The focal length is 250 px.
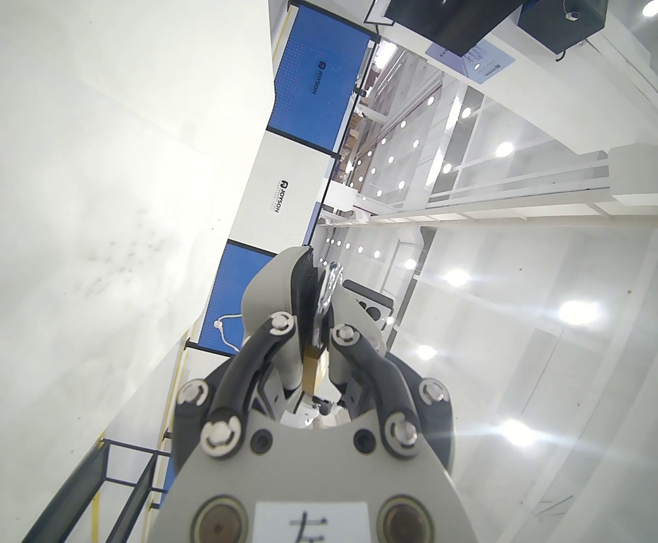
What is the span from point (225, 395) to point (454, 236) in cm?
500.1

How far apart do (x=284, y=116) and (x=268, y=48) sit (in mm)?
3070

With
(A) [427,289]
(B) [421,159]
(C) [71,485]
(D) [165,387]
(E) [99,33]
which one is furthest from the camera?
(B) [421,159]

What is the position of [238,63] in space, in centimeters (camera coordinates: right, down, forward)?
(-10.0, -26.0, 29.1)

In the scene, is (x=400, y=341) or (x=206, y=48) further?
(x=400, y=341)

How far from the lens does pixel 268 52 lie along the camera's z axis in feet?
1.235

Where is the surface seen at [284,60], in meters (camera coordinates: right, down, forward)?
(-0.421, -2.513, 2.795)

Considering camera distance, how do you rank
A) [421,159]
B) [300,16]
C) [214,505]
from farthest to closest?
1. [421,159]
2. [300,16]
3. [214,505]

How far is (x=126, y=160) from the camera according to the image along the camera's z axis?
0.557ft

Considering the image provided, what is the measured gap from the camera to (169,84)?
183mm

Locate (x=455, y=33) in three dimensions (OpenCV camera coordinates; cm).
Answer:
(115.1, -202.8, 191.0)

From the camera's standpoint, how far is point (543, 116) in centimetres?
254.3

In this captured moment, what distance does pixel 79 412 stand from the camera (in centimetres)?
22.0

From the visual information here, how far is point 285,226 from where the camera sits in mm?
3243

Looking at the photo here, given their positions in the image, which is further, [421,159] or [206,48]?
[421,159]

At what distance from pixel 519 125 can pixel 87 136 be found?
199.13 inches

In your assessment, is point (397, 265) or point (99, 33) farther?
point (397, 265)

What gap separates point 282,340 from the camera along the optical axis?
0.088m

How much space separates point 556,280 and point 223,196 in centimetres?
398.9

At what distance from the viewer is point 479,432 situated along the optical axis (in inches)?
131.40

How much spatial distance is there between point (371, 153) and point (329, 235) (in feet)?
8.596

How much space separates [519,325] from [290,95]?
164.48 inches

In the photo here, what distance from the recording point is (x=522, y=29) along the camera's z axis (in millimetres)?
1748
